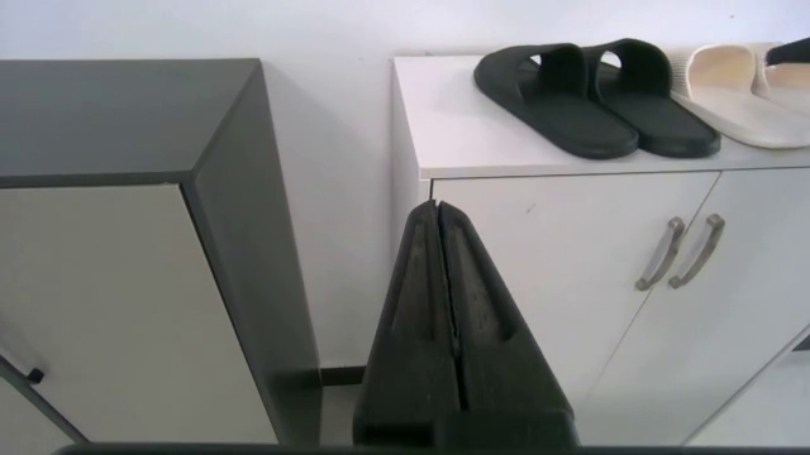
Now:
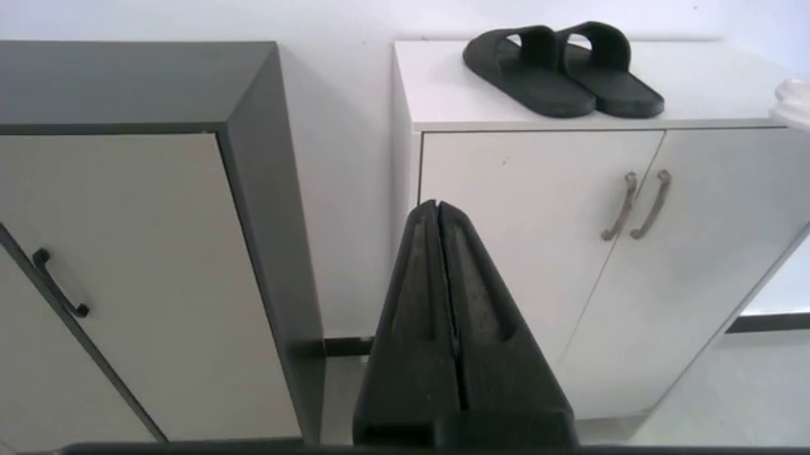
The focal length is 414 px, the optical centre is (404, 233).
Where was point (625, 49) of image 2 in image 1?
[668, 74]
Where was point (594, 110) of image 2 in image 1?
[637, 149]
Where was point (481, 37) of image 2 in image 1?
[496, 55]
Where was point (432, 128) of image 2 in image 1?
[442, 174]
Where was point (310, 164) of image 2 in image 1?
[302, 191]
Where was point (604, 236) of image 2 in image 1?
[639, 286]
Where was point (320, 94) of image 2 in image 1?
[312, 115]
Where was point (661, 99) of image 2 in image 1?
[717, 135]
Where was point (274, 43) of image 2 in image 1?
[257, 61]
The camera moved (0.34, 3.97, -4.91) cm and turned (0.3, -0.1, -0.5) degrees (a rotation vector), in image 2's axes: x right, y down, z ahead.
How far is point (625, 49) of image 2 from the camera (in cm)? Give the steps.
Same point in image 1: (668, 74)
Lens distortion: small
Corrected for the turn = (668, 74) rotated by (-0.3, 0.1, 0.5) degrees = (670, 79)
Shift in x = 670 - 625 = 45 px
Pixels from centre = 670 - 404 = 266 px
Depth = (focal length * move right - pixels from centre * move ahead) / shift = (414 * 0.34 - 266 * (-4.91)) / 45 = (140.76 - (-1306.06)) / 45 = 1446.82 / 45 = 32.2 cm
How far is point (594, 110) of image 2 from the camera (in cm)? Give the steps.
Same point in image 1: (637, 149)
Lens distortion: small
Corrected for the turn = (637, 149) rotated by (-0.3, 0.1, 0.5) degrees = (638, 153)
Shift in x = 638 - 594 = 44 px
Pixels from centre = 638 - 404 = 234 px
Depth = (focal length * move right - pixels from centre * move ahead) / shift = (414 * 0.34 - 234 * (-4.91)) / 44 = (140.76 - (-1148.94)) / 44 = 1289.7 / 44 = 29.3 cm
